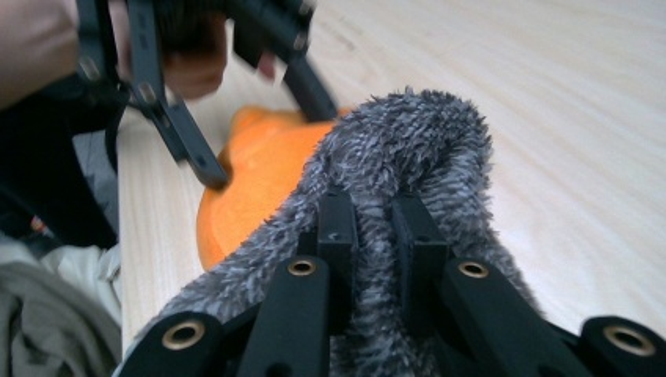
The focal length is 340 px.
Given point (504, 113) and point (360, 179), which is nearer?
point (360, 179)

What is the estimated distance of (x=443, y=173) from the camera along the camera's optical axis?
9.4 centimetres

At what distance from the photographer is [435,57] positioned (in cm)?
34.8

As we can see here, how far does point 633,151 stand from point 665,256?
0.276 feet

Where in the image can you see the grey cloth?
(407,148)

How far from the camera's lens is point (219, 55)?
0.646 feet

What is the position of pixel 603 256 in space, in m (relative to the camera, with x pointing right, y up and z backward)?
(0.150, -0.038, -0.188)

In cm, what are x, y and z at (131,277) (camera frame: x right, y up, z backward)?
(-13.3, -5.9, -22.5)

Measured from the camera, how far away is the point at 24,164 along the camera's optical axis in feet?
1.18

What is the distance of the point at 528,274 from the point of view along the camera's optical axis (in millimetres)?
187

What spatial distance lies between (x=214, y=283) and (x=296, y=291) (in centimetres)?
3.3

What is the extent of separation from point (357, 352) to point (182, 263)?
7.27 inches

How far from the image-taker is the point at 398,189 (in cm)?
9.2

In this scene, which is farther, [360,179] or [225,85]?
[225,85]

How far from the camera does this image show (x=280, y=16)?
172 millimetres

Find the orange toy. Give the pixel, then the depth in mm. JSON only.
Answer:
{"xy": [259, 172], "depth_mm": 130}

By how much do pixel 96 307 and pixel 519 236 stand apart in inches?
13.43

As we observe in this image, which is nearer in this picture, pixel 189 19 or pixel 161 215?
pixel 189 19

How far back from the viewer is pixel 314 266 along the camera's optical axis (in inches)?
2.66
